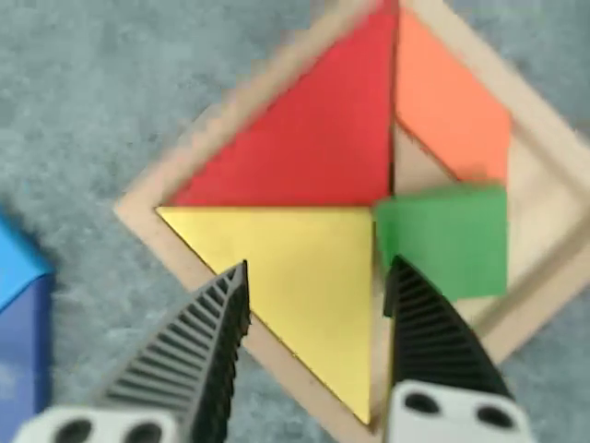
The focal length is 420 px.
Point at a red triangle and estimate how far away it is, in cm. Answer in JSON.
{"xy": [313, 138], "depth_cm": 13.2}
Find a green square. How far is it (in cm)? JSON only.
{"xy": [447, 235], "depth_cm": 12.7}
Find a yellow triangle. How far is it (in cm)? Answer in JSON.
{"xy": [295, 268], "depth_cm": 13.3}
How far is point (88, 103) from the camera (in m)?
0.142
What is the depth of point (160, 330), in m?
0.094
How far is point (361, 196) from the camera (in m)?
0.131
